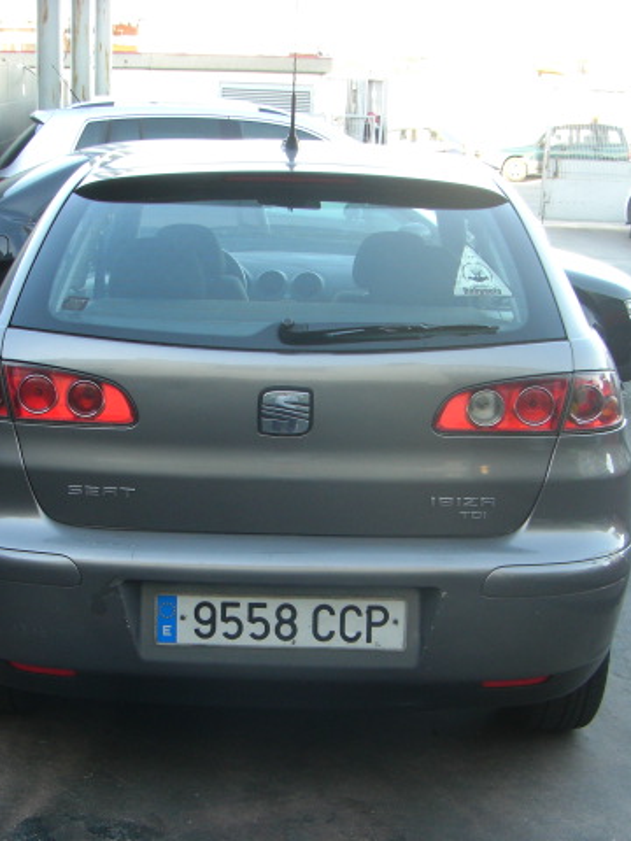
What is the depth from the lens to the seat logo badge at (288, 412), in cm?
259.0
